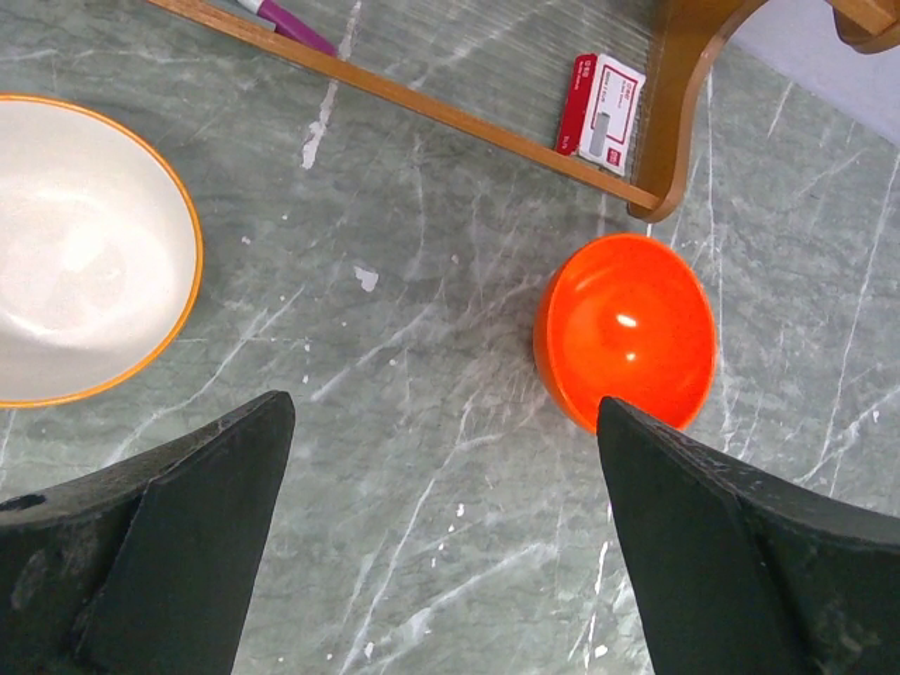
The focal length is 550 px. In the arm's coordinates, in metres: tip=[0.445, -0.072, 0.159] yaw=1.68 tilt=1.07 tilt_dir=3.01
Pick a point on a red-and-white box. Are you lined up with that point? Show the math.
Red-and-white box: pixel (605, 90)
Going straight down, the gripper lands at: (342, 417)
Error right in the image ≈ 0.148 m
Error up in the image ≈ 0.200 m
Image right, in the arm's axes = (cos(yaw), sin(yaw)) = (cos(1.68), sin(1.68)) = (-0.109, 0.994)
Image up, in the arm's axes = (-sin(yaw), cos(yaw)) = (-0.994, -0.109)
Move = error right · image right + error up · image up = 0.148 · (-0.109, 0.994) + 0.200 · (-0.994, -0.109) = (-0.215, 0.125) m
Goal = tip + move = (0.445, -0.072) + (-0.215, 0.125) = (0.230, 0.053) m
Length of the move = √((-0.215)² + 0.125²) = 0.249 m
Lined up (within 0.02 m)? 0.249 ≥ 0.02, so no
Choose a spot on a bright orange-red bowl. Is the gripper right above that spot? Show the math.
Bright orange-red bowl: pixel (623, 324)
Going straight down, the gripper lands at: (342, 417)
Error right in the image ≈ 0.153 m
Error up in the image ≈ 0.055 m
Image right, in the arm's axes = (cos(yaw), sin(yaw)) = (cos(1.68), sin(1.68)) = (-0.109, 0.994)
Image up, in the arm's axes = (-sin(yaw), cos(yaw)) = (-0.994, -0.109)
Move = error right · image right + error up · image up = 0.153 · (-0.109, 0.994) + 0.055 · (-0.994, -0.109) = (-0.071, 0.146) m
Goal = tip + move = (0.445, -0.072) + (-0.071, 0.146) = (0.374, 0.074) m
Length of the move = √((-0.071)² + 0.146²) = 0.162 m
Lined up (within 0.02 m)? 0.162 ≥ 0.02, so no
